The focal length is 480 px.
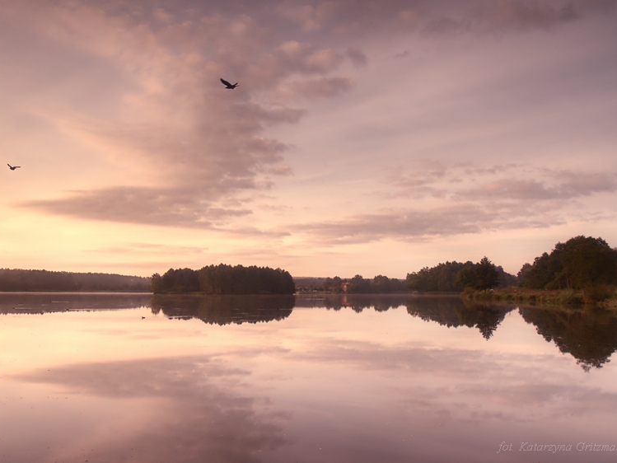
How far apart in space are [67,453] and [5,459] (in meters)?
0.85

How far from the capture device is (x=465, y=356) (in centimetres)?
1687

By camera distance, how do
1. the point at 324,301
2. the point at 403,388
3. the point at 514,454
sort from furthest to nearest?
the point at 324,301
the point at 403,388
the point at 514,454

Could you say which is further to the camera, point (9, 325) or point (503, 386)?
point (9, 325)

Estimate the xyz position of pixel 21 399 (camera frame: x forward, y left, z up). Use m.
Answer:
(10.60, 6.33, -3.72)

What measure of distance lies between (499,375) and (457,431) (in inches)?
226

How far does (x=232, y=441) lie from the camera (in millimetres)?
8008

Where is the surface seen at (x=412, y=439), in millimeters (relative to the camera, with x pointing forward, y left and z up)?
(8199, -1755, -3524)

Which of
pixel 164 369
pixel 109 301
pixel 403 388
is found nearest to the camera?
pixel 403 388

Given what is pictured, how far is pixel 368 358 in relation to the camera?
1610 cm

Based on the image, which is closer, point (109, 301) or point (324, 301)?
point (109, 301)

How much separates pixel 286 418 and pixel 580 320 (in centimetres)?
3007

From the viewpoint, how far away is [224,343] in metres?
19.2

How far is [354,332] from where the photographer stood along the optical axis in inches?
975

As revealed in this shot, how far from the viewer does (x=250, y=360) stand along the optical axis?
15.4 m

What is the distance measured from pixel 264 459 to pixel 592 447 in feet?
17.6

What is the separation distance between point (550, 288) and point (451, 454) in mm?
78543

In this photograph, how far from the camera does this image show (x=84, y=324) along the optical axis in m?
27.3

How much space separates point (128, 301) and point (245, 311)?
30.9 m

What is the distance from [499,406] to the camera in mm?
10311

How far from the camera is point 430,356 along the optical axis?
16750 millimetres

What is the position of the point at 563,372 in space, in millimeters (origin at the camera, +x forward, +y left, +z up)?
(13933, -7317, -4055)

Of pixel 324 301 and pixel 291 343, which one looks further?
pixel 324 301
